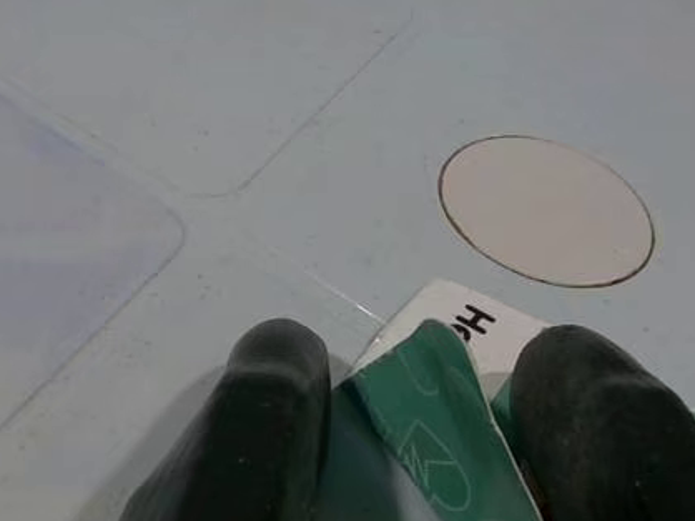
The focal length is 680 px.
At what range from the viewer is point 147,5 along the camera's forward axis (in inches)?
7.00

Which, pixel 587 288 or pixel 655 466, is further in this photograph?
pixel 587 288

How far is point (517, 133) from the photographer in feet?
0.519

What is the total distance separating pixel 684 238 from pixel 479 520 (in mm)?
83

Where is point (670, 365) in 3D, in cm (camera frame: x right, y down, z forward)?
(5.7, 1.9, 11.6)

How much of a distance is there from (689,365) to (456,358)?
0.045 meters

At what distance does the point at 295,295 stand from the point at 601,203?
0.236ft

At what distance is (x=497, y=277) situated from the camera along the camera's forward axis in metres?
0.126

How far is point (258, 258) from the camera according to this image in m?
0.124

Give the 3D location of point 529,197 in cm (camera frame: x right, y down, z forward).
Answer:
(3.9, -1.3, 14.4)

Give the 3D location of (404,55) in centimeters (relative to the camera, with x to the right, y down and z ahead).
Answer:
(1.5, -5.2, 17.5)

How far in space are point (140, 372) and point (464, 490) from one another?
2.07 inches

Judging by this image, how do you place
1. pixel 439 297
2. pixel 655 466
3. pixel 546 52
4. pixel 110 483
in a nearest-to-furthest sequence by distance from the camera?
pixel 655 466 → pixel 110 483 → pixel 439 297 → pixel 546 52

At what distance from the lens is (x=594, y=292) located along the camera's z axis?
0.416 feet

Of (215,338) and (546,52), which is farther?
(546,52)

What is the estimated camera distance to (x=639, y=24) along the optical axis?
0.666ft

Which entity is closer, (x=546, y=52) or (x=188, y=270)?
(x=188, y=270)

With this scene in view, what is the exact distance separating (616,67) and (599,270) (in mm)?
80

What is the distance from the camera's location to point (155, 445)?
9.7cm

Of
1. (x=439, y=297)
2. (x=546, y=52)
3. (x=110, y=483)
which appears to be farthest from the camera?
(x=546, y=52)

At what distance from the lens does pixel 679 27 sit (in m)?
0.205

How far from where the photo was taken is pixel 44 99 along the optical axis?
0.149 m

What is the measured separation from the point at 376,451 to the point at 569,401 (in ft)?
0.108
